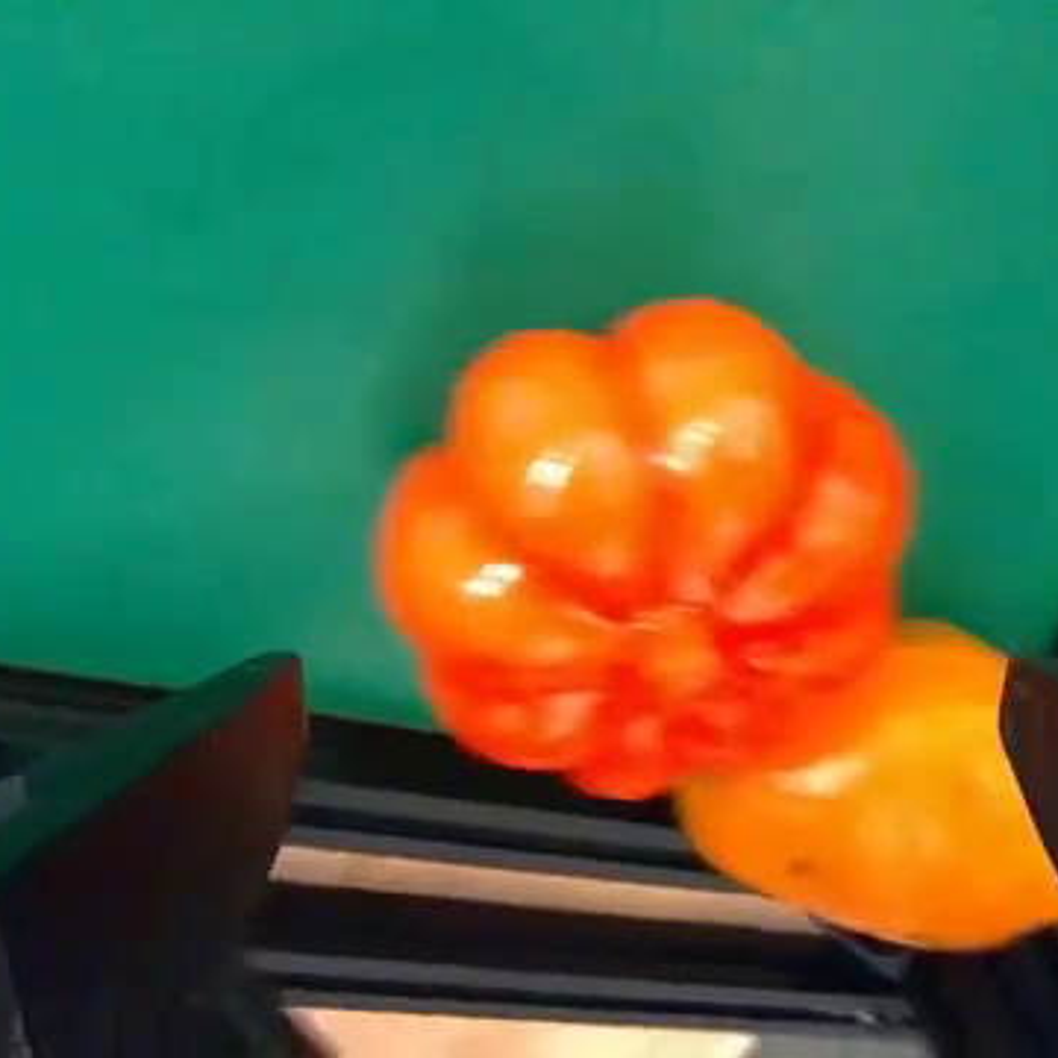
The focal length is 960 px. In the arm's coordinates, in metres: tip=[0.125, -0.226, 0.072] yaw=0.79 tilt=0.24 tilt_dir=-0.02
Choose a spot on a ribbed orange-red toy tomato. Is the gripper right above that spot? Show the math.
Ribbed orange-red toy tomato: at (645, 545)
Spot straight below the gripper: (614, 566)
Gap right in the image ~ 0.005 m
Gap up in the image ~ 0.002 m
Image right, in the arm's axes = (cos(yaw), sin(yaw)) = (cos(0.79), sin(0.79)) = (0.704, 0.710)
Image up, in the arm's axes = (-sin(yaw), cos(yaw)) = (-0.710, 0.704)
Move = gap right * image right + gap up * image up = 0.005 * (0.704, 0.710) + 0.002 * (-0.710, 0.704) = (0.002, 0.005) m
Target = tip + move = (0.125, -0.226) + (0.002, 0.005) = (0.127, -0.221) m
Distance to move = sqrt(0.002**2 + 0.005**2) = 0.005 m
Lined up (within 0.02 m)? 0.005 < 0.02, so yes
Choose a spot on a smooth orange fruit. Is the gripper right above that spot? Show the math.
Smooth orange fruit: at (883, 809)
Spot straight below the gripper: (614, 566)
Gap right in the image ~ 0.053 m
Gap up in the image ~ -0.064 m
Image right, in the arm's axes = (cos(yaw), sin(yaw)) = (cos(0.79), sin(0.79)) = (0.704, 0.710)
Image up, in the arm's axes = (-sin(yaw), cos(yaw)) = (-0.710, 0.704)
Move = gap right * image right + gap up * image up = 0.053 * (0.704, 0.710) + (-0.064) * (-0.710, 0.704) = (0.083, -0.007) m
Target = tip + move = (0.125, -0.226) + (0.083, -0.007) = (0.208, -0.233) m
Distance to move = sqrt(0.083**2 + (-0.007)**2) = 0.083 m
Lined up (within 0.02 m)? 0.083 >= 0.02, so no
